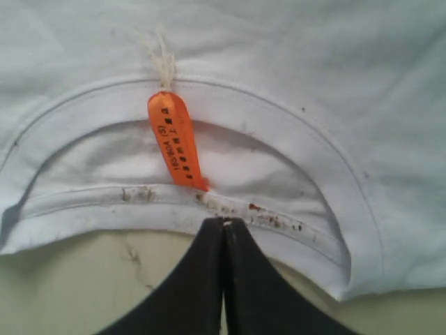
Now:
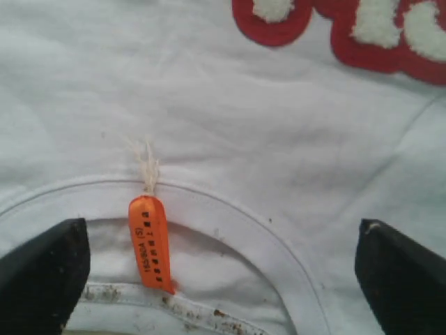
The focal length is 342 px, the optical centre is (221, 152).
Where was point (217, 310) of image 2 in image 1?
[252, 204]
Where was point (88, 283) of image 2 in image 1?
[123, 186]
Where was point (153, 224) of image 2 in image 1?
[175, 121]
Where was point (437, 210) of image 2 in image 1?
out of view
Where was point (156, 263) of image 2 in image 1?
[184, 161]
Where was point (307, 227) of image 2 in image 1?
[346, 112]
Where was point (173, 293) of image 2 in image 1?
[206, 190]
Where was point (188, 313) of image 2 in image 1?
[223, 208]
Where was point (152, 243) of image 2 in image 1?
[177, 141]
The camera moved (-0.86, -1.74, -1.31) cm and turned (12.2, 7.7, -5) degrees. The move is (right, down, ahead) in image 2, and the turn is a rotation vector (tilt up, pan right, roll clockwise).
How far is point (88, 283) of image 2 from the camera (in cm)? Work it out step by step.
Match in image 1: (123, 186)
Lens distortion: small
Corrected for the turn = (123, 186) rotated by (-12.2, -7.7, 5) degrees = (59, 254)
Disparity in x = 59 − 88 = -29 px
Pixels from centre = 59 − 221 = -162 px
Depth = (focal length × move right − pixels from centre × move ahead) / disparity = (342 × (-0.86) − (-162) × (-1.31)) / (-29) = (-294.12 − 212.22) / (-29) = -506.34 / (-29) = 17.5 cm
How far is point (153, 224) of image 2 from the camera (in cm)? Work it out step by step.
Match in image 1: (175, 121)
Lens distortion: small
Corrected for the turn = (175, 121) rotated by (-12.2, -7.7, 5) degrees = (127, 188)
Disparity in y = 188 − 224 = -36 px
Pixels from centre = 188 − 152 = 36 px
Depth = (focal length × move down − pixels from centre × move ahead) / disparity = (342 × (-1.74) − 36 × (-1.31)) / (-36) = (-595.08 − (-47.16)) / (-36) = -547.92 / (-36) = 15.2 cm
